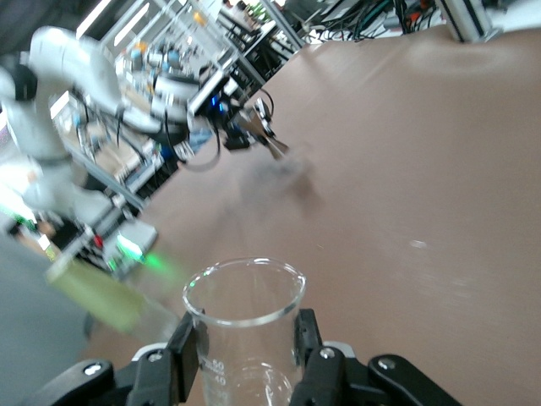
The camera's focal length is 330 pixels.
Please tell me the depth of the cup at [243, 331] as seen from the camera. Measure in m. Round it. Around 0.13 m
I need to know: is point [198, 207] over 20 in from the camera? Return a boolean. True
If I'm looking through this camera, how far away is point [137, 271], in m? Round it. Around 1.06 m
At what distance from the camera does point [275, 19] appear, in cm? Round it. Around 152 cm
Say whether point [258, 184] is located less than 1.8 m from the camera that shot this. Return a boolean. True
